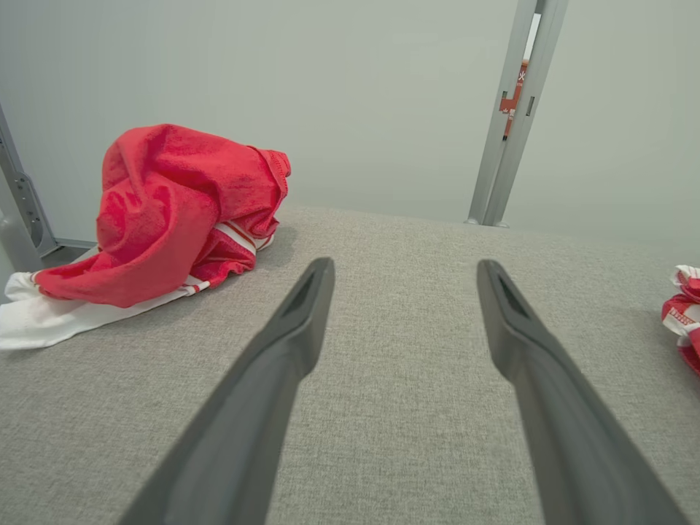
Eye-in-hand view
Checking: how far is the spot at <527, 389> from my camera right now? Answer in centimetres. About 6.8 centimetres from the camera.
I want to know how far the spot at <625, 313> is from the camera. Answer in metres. Around 0.288 metres.
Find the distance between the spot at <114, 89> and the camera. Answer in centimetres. I'd estimate 69.1 centimetres.
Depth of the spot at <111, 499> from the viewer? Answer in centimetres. About 18.1 centimetres.
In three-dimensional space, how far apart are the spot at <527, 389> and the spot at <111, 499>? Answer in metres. About 0.207 metres apart.
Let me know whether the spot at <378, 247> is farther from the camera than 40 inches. No
